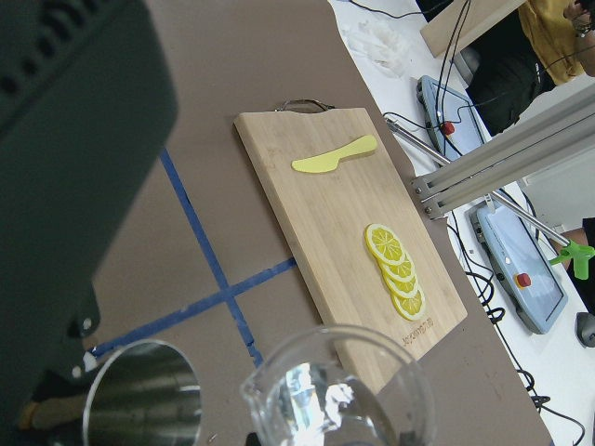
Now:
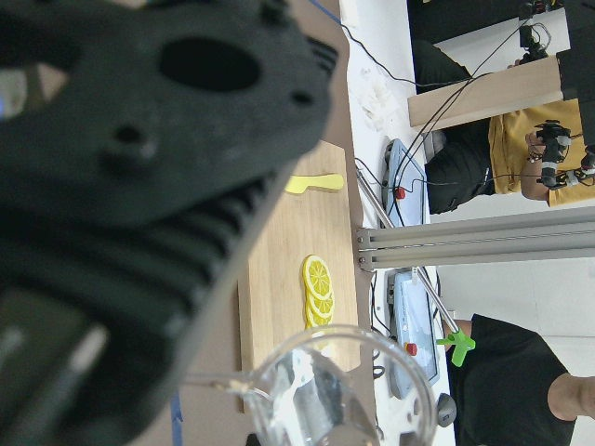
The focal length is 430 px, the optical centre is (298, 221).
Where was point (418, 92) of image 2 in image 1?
[429, 19]
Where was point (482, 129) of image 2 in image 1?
[513, 26]
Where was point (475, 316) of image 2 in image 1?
[585, 221]
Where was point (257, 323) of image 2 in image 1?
[338, 312]
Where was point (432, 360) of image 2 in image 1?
[553, 282]
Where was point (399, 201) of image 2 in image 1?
[450, 136]
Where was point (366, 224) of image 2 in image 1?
[422, 172]
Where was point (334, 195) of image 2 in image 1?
[371, 157]
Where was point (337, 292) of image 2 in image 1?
[412, 251]
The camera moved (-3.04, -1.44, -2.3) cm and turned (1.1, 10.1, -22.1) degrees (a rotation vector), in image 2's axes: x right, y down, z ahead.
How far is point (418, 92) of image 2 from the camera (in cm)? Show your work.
Same point in image 1: (429, 19)
Lens distortion: small
Corrected for the turn = (429, 19) rotated by (-1.1, -10.1, 22.1) degrees = (411, 85)
Shift in x = 411 − 418 = -7 px, too small to triangulate
Depth ≈ 146.9 cm
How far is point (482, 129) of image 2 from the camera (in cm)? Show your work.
Same point in image 1: (513, 26)
Lens distortion: small
Corrected for the turn = (513, 26) rotated by (-1.1, -10.1, 22.1) degrees = (475, 124)
Shift in x = 475 − 482 = -7 px, too small to triangulate
Depth ≈ 158.0 cm
